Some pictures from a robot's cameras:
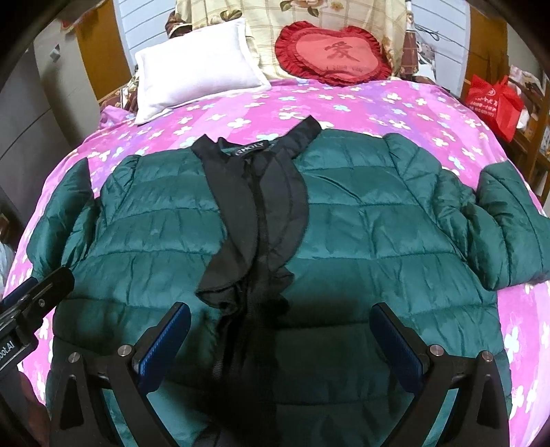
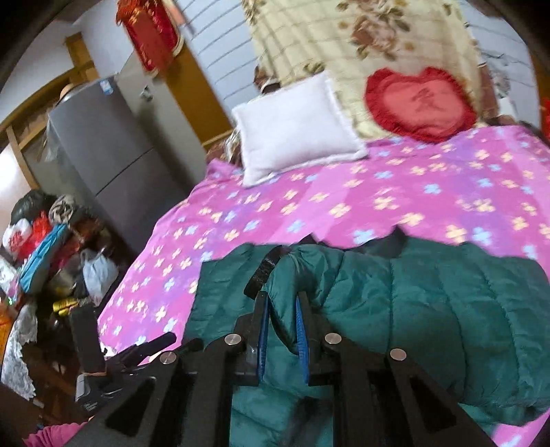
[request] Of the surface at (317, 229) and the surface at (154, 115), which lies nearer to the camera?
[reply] the surface at (317, 229)
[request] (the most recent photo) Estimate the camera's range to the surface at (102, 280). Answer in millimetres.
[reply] ~917 millimetres
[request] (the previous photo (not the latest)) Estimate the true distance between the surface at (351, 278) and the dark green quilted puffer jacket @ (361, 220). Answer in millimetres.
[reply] ~56 millimetres
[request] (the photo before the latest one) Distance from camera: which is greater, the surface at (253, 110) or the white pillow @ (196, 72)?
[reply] the white pillow @ (196, 72)
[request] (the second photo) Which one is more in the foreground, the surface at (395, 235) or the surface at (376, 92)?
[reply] the surface at (395, 235)
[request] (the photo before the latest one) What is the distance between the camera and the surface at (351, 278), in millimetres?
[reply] ~140 millimetres
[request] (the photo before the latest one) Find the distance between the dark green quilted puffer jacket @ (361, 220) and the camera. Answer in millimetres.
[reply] ~169 millimetres
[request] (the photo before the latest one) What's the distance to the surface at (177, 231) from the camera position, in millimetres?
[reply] ~171 millimetres
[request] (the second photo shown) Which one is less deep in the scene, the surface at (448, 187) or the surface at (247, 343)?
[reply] the surface at (247, 343)
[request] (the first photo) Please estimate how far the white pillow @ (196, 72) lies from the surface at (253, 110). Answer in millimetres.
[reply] ~310 millimetres
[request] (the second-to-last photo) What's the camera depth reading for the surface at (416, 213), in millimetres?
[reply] ~164 millimetres
